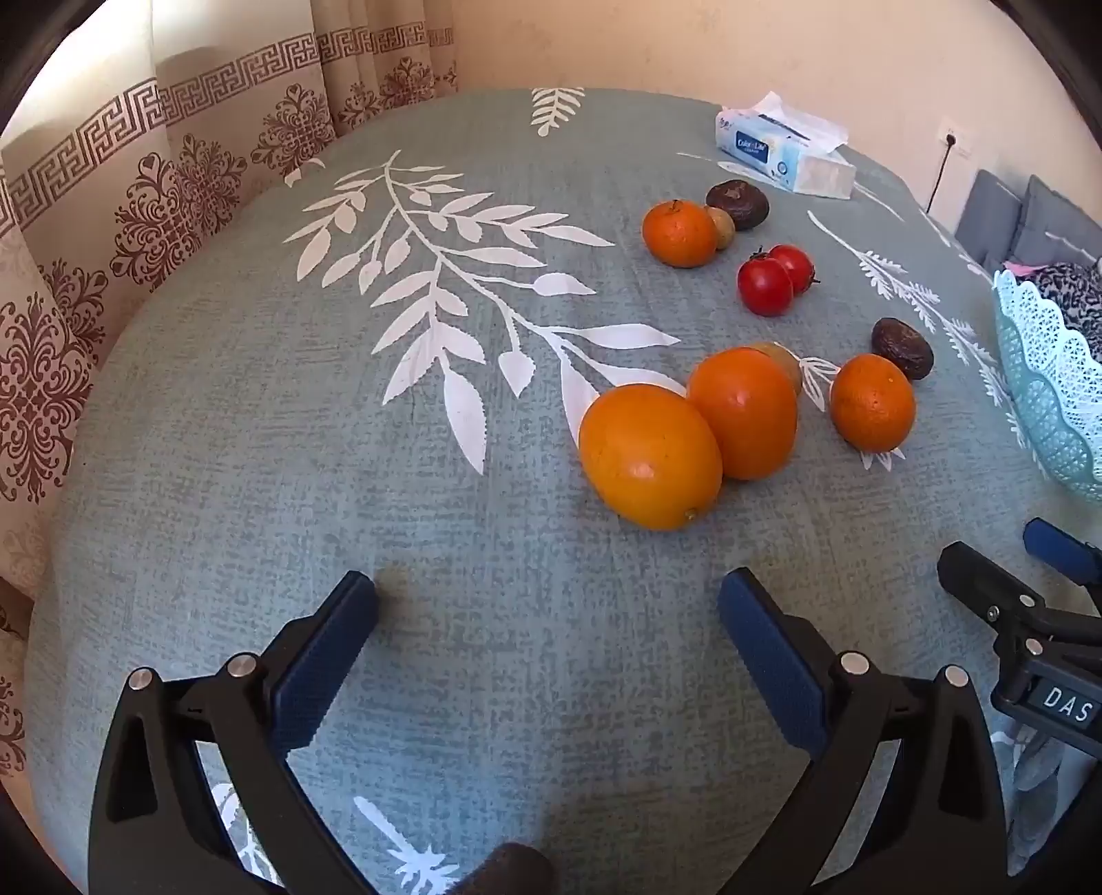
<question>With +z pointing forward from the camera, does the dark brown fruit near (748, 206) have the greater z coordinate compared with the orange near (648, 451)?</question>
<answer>yes</answer>
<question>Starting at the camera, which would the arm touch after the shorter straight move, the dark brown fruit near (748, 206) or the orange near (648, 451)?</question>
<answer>the orange</answer>
